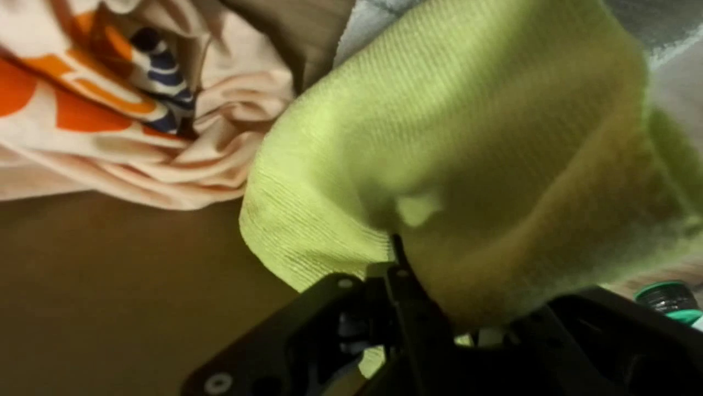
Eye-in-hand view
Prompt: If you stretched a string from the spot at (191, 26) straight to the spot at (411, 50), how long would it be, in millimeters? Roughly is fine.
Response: 86

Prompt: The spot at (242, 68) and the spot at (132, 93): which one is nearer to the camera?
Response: spot at (132, 93)

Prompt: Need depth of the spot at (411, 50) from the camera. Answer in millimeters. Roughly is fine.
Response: 145

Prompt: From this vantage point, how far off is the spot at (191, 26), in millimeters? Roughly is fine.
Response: 158

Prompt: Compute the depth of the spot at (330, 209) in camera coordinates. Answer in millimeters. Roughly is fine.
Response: 176

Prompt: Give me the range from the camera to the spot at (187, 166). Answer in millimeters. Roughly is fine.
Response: 189

